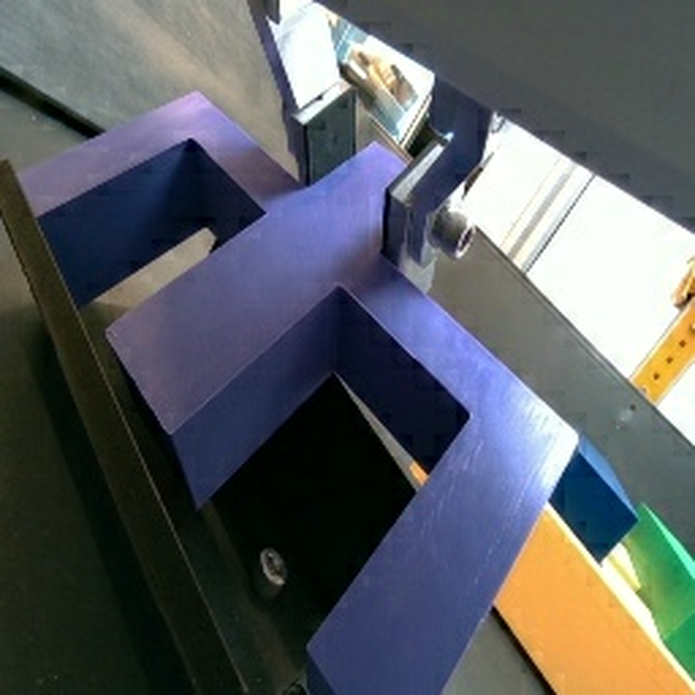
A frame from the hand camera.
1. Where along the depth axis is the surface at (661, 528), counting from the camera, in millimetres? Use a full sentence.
Along the camera's viewing axis, the surface at (661, 528) is 311 mm out.
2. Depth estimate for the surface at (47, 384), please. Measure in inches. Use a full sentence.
The z-distance from the camera to the surface at (47, 384) is 4.9 in.
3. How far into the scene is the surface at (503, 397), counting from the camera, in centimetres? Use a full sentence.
The depth of the surface at (503, 397) is 14.2 cm.
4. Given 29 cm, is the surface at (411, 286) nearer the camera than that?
yes
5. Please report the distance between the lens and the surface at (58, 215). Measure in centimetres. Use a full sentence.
In this image, the depth of the surface at (58, 215) is roughly 17.3 cm.
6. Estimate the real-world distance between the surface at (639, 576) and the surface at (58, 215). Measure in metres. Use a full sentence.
A string stretched from the surface at (639, 576) to the surface at (58, 215) would measure 0.367 m.
